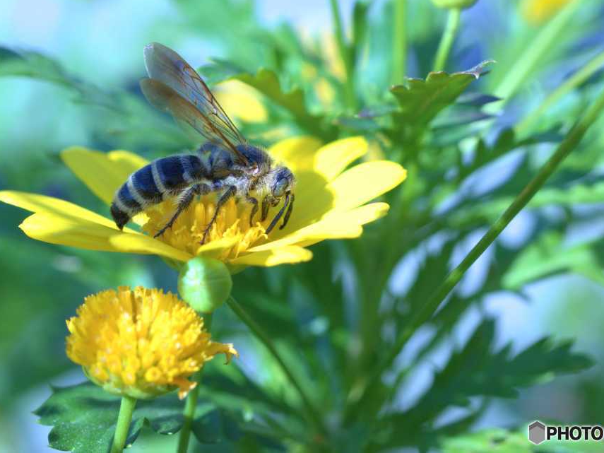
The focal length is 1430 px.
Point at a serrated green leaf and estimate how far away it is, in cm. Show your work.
Position in the image: (485, 376)
Edge pixels: (386, 418), (571, 343)
Apparent size = √((571 - 386)² + (418 - 343)²) = 200 px
Actual size ≈ 2.5 cm
Depth = focal length × actual size / apparent size = 1430 × 2.5 / 200 = 17.9 cm
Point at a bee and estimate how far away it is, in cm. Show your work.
Position in the image: (209, 158)
Edge pixels: (144, 50), (265, 232)
Apparent size = √((265 - 144)² + (232 - 50)²) = 219 px
Actual size ≈ 2.7 cm
Depth = focal length × actual size / apparent size = 1430 × 2.7 / 219 = 17.6 cm
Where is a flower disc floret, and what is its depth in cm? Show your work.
Position in the image: (140, 341)
Edge pixels: (68, 328), (236, 355)
Apparent size = √((236 - 68)² + (355 - 328)²) = 170 px
Actual size ≈ 1.8 cm
Depth = focal length × actual size / apparent size = 1430 × 1.8 / 170 = 15.1 cm
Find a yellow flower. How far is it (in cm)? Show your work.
Position in the image: (232, 224)
Edge pixels: (21, 224), (403, 178)
Apparent size = √((403 - 21)² + (224 - 178)²) = 385 px
Actual size ≈ 4.5 cm
Depth = focal length × actual size / apparent size = 1430 × 4.5 / 385 = 16.7 cm
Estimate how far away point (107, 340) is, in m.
0.15
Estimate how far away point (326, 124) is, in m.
0.17
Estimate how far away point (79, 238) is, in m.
0.15
